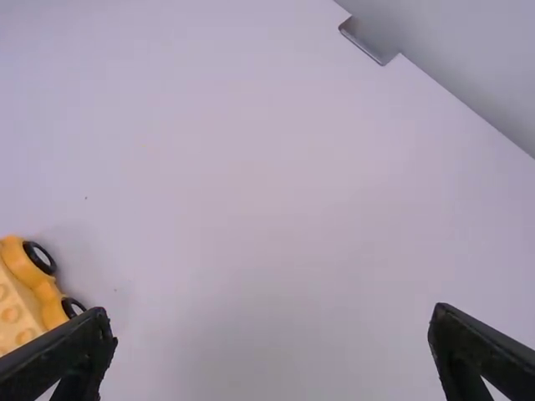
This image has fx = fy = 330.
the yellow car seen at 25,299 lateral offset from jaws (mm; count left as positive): 144
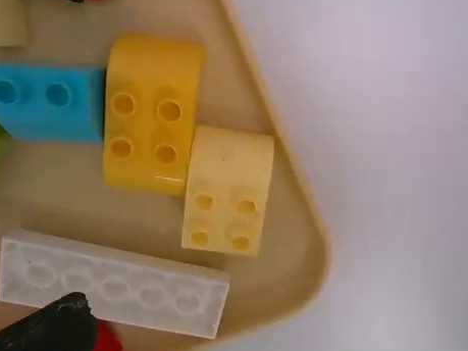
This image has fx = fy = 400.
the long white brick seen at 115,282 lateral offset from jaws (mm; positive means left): 73
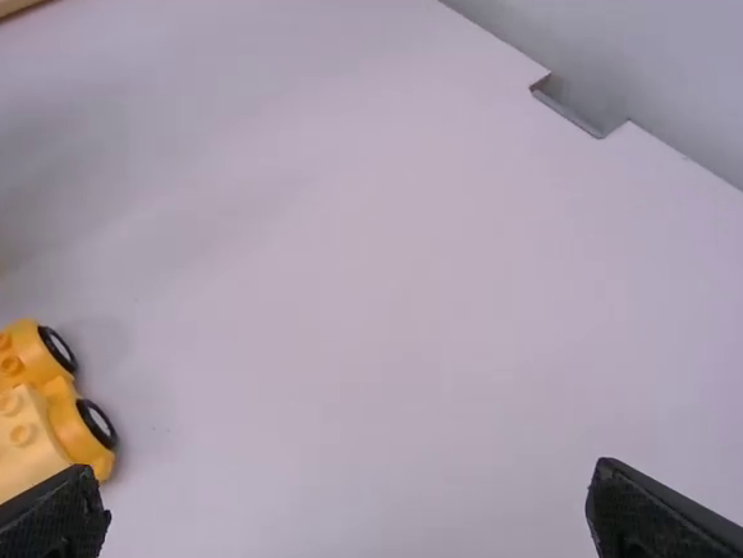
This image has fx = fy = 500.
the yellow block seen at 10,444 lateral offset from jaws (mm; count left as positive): 136
